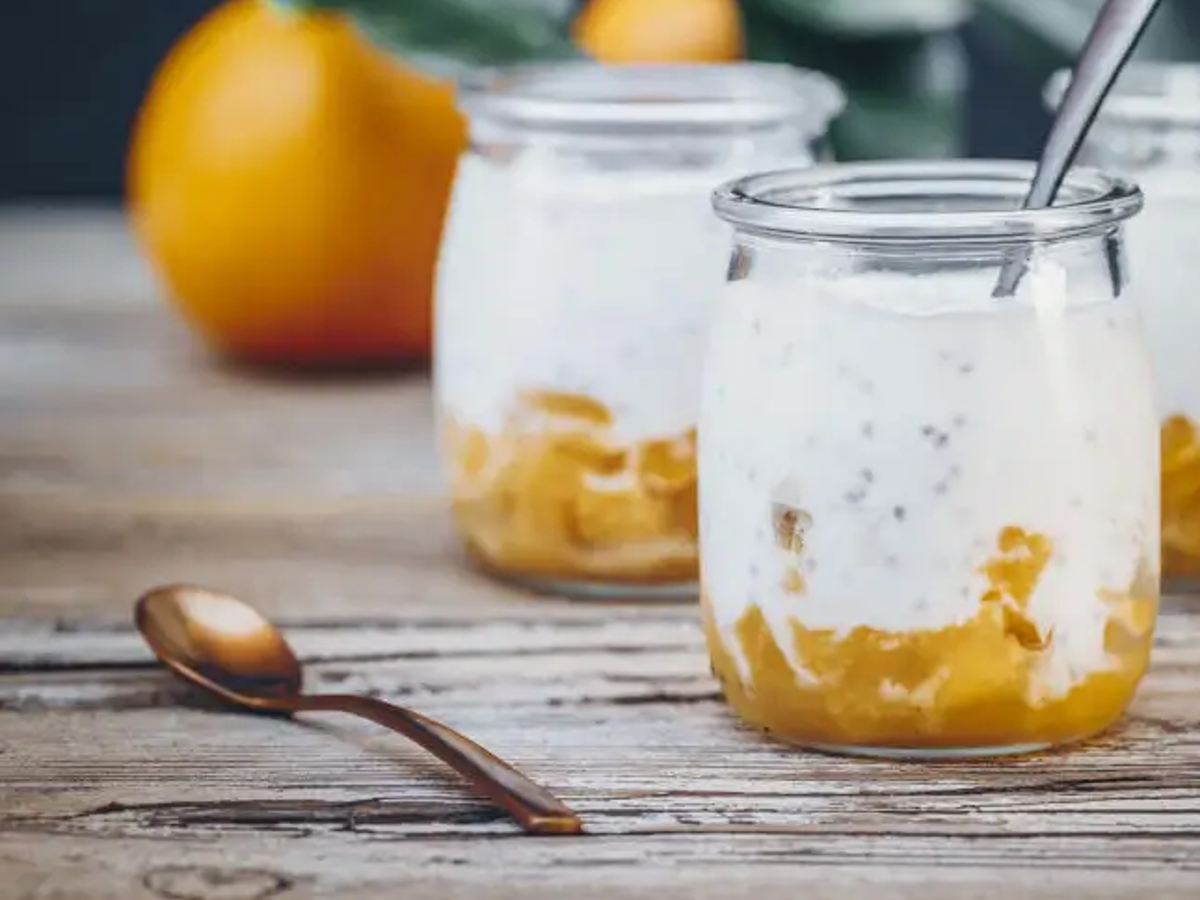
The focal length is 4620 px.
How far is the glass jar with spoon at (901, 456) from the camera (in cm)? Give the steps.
Opposite edges: (927, 161), (927, 756)
Real span across the line of sight ~ 7.7 cm
Span in pixels = 756 - 161 = 595 px
Depth = focal length * real span / span in pixels = 4620 * 7.7 / 595 = 59.8 cm
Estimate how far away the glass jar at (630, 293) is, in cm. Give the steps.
Opposite edges: (637, 65), (637, 594)
Real span across the line of sight ~ 7.6 cm
Span in pixels = 594 - 65 = 529 px
Depth = focal length * real span / span in pixels = 4620 * 7.6 / 529 = 66.4 cm
